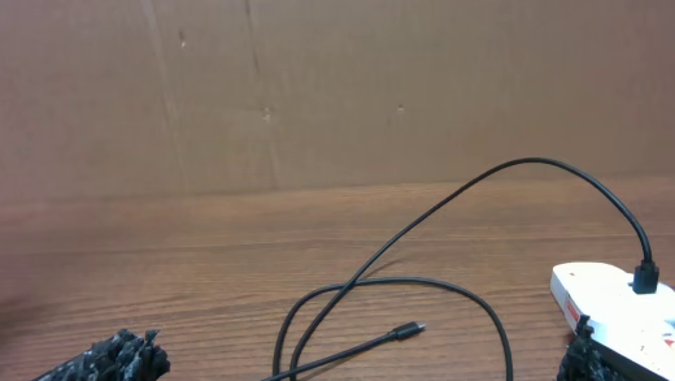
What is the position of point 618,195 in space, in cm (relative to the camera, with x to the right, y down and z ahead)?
(36.9, 0.7, 53.1)

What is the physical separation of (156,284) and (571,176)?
565mm

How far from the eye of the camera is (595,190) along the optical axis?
545 millimetres

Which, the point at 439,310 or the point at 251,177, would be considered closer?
the point at 439,310

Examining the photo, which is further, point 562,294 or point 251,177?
point 251,177

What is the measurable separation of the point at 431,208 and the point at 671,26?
15.27 inches

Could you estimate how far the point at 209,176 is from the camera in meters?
0.667

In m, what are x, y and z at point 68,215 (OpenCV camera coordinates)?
(-0.406, 0.038, 0.654)

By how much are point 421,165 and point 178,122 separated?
1.200 feet

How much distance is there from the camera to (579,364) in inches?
3.29

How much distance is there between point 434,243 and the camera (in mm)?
471

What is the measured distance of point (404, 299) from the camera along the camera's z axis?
389mm

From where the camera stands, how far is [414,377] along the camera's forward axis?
308 mm

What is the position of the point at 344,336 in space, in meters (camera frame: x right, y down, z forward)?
(0.006, 0.124, 0.355)

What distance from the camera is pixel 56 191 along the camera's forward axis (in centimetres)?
70.5

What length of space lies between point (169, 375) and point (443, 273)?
262mm

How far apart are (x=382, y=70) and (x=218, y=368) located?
0.419m

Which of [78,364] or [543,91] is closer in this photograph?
[78,364]

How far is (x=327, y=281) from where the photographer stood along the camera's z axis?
16.86 inches

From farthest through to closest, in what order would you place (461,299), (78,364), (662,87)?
1. (662,87)
2. (461,299)
3. (78,364)

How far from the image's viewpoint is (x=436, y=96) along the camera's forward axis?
22.98 inches

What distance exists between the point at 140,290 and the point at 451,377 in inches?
12.91

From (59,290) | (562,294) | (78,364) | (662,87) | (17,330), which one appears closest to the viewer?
(78,364)
